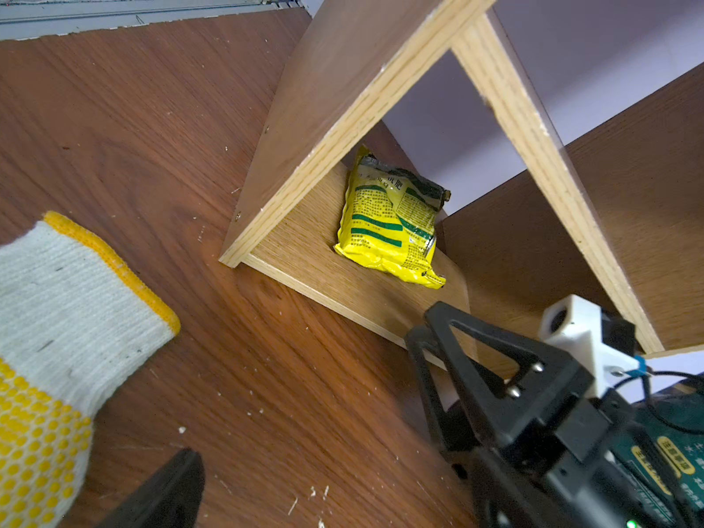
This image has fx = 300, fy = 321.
Question: Point to the yellow-dotted work glove.
Answer: <1, 347>

Question: Length of the straight line joining pixel <199, 489> and pixel <81, 62> (centimetres)? Digits only.
Answer: 24.6

Question: Based on this photo, what's the distance between pixel <375, 487> and pixel <338, 113> (centimetres)? Digits only.
Answer: 23.4

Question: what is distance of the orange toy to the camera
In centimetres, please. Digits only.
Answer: not in view

Question: farther from camera: the yellow fertilizer bag than pixel <450, 456>? (Y/N)
Answer: Y

